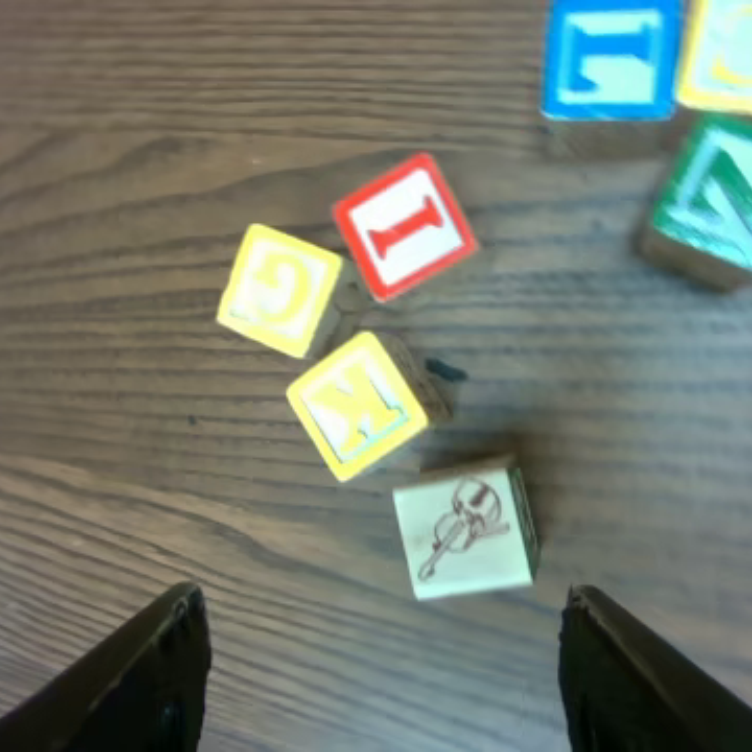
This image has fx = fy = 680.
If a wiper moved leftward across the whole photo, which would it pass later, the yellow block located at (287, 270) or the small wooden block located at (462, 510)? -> The yellow block
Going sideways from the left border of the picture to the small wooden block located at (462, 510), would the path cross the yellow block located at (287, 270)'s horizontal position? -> Yes
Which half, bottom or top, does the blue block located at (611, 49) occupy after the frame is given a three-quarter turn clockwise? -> Top
